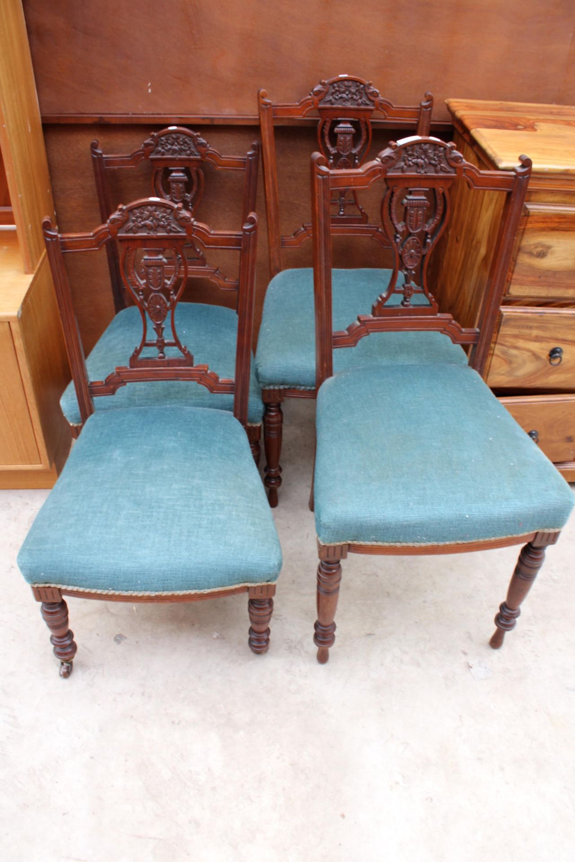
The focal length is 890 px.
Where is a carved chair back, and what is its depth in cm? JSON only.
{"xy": [411, 241], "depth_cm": 180.7}
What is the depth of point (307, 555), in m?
2.22
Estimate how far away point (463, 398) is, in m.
1.90
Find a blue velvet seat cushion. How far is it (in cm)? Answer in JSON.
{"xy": [155, 507], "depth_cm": 170.4}
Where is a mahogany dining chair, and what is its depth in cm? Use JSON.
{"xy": [156, 452], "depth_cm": 181.4}
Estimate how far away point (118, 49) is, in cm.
222.0
